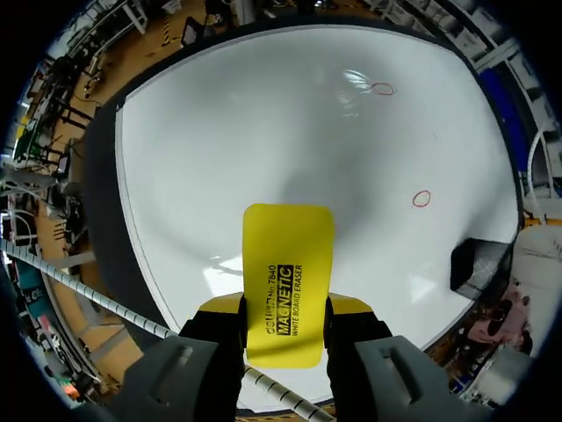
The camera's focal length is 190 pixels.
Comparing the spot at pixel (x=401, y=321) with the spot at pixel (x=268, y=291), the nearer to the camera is the spot at pixel (x=268, y=291).
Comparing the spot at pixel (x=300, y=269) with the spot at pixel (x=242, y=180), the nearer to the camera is the spot at pixel (x=300, y=269).
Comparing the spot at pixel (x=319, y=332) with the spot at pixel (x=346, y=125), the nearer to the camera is the spot at pixel (x=319, y=332).
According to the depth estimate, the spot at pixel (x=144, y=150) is 17.4 centimeters from the camera.
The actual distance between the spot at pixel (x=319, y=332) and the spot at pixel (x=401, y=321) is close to 19.5 centimeters.
